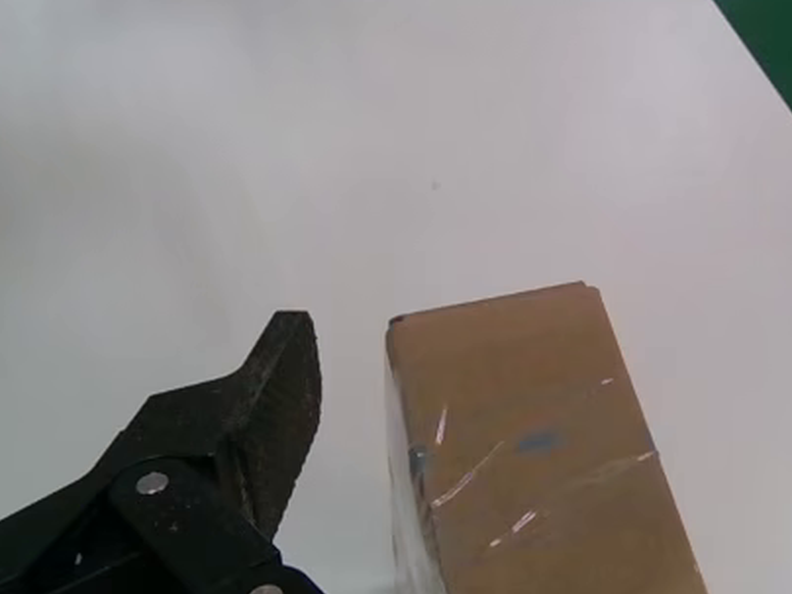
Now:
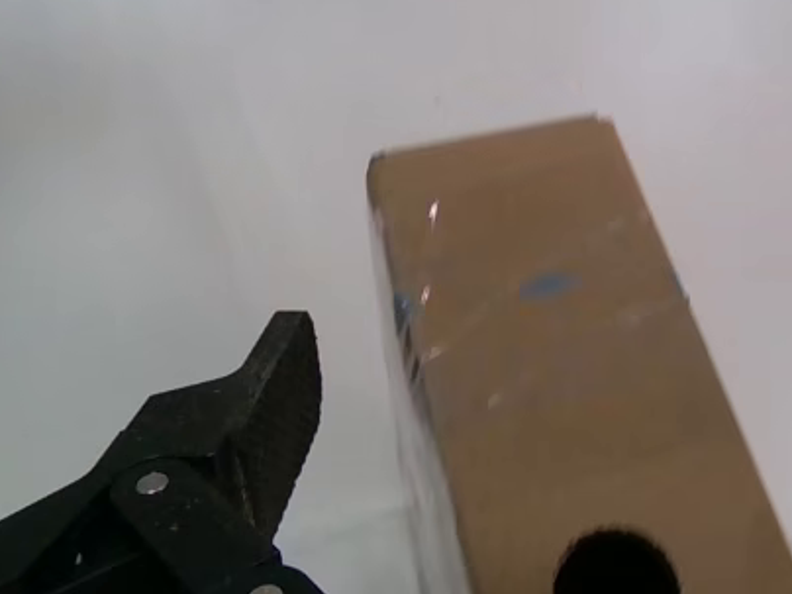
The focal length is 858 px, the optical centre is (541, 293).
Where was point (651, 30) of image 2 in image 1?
[636, 123]
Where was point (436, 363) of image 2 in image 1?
[444, 509]
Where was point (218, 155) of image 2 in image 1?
[227, 237]
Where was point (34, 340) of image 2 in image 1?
[49, 414]
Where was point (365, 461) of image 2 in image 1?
[361, 537]
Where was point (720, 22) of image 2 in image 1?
[701, 117]
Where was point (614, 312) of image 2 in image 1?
[596, 466]
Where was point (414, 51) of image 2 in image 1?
[413, 140]
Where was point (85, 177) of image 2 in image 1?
[100, 256]
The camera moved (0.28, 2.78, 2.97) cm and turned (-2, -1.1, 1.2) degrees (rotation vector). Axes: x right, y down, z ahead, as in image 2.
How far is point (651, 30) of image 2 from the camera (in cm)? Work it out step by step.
In image 1: (636, 123)
Lens distortion: small
Corrected for the turn = (636, 123) rotated by (2, 1.1, -1.2) degrees = (650, 89)
Disparity in y = 89 - 30 = 59 px
Pixels from centre = 89 - 293 = -204 px
Depth = (focal length * move down - pixels from centre * move ahead) / disparity = (858 * 2.78 - (-204) * 2.97) / 59 = (2385.24 - (-605.88)) / 59 = 2991.12 / 59 = 50.7 cm
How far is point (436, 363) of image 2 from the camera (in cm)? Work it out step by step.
In image 1: (444, 509)
Lens distortion: small
Corrected for the turn = (444, 509) rotated by (2, 1.1, -1.2) degrees = (466, 479)
Disparity in y = 479 - 363 = 116 px
Pixels from centre = 479 - 293 = 186 px
Depth = (focal length * move down - pixels from centre * move ahead) / disparity = (858 * 2.78 - 186 * 2.97) / 116 = (2385.24 - 552.42) / 116 = 1832.82 / 116 = 15.8 cm
